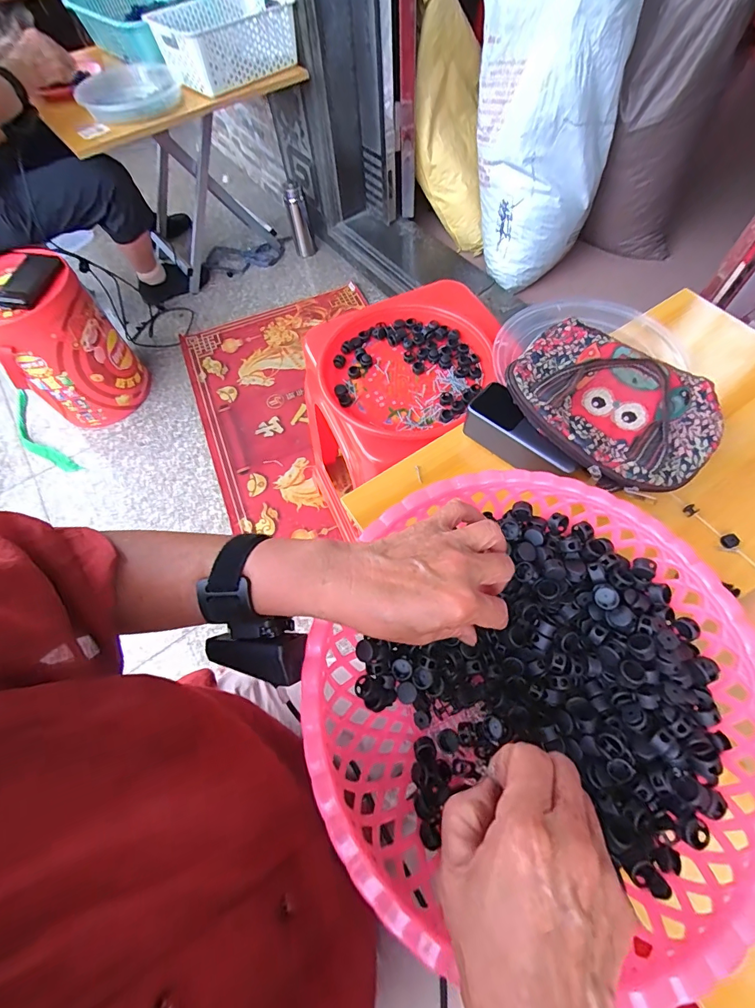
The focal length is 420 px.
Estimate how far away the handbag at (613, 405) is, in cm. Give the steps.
Edges: (510, 363), (710, 457)
Physical size ≈ 23.1 cm
Size in the image = √((710 - 510)² + (457 - 363)²) = 221 px
Depth = focal length · physical size / size in the image = 420 · 23.1 / 221 = 43.9 cm
